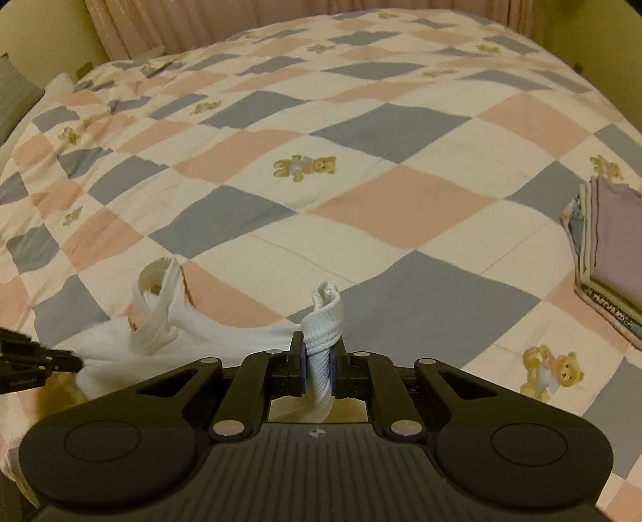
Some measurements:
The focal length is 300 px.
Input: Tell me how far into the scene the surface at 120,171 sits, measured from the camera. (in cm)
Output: Approximately 45.3 centimetres.
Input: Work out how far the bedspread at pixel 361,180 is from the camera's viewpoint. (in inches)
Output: Approximately 13.3 inches.
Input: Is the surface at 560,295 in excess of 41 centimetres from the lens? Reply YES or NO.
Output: NO.
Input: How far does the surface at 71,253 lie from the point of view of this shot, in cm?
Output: Approximately 37.1 centimetres.
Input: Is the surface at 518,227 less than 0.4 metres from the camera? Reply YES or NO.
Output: YES.
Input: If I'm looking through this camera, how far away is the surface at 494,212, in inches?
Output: Approximately 11.3 inches.
